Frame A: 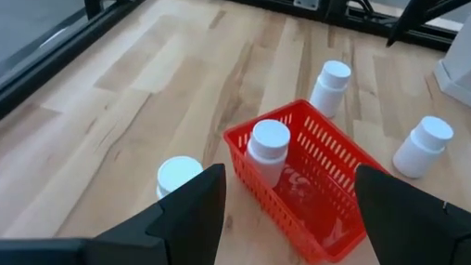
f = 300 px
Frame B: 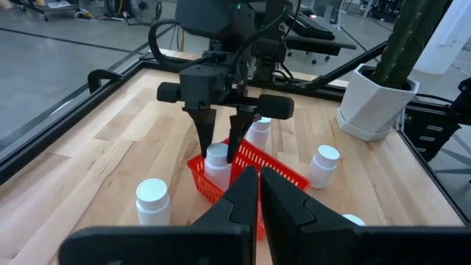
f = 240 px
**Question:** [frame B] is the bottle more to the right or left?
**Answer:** left

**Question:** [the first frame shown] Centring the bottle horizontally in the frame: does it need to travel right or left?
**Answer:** left

